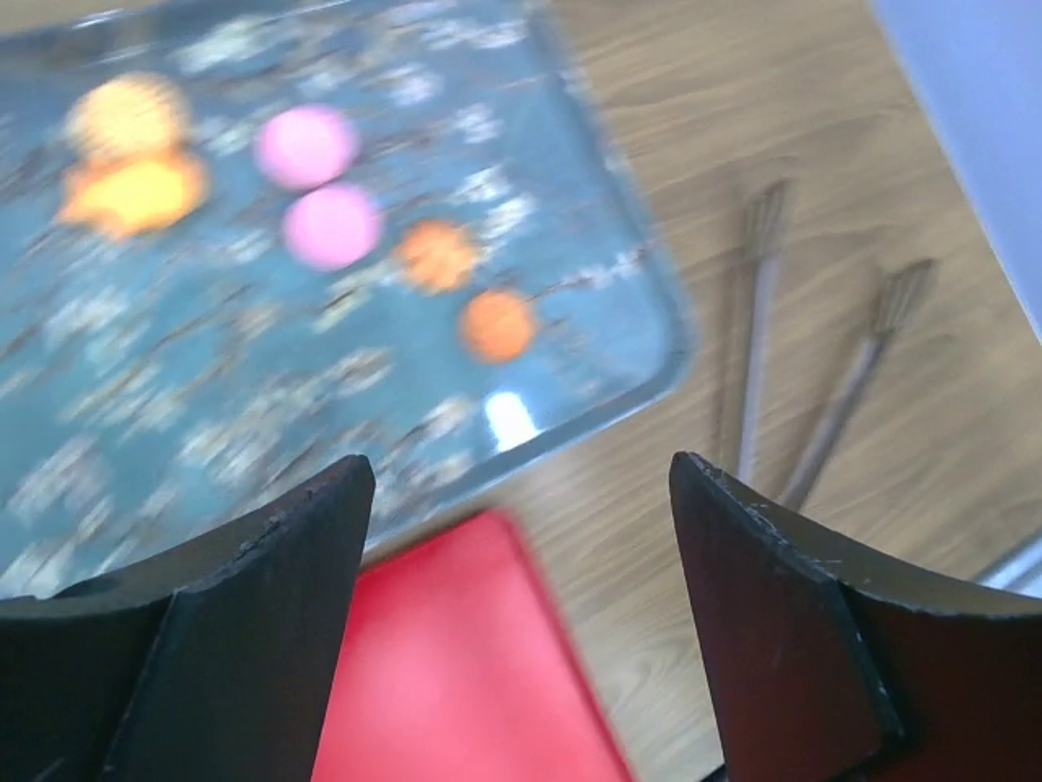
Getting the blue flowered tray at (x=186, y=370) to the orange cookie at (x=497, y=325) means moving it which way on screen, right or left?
right
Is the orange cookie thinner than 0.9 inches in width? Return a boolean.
false
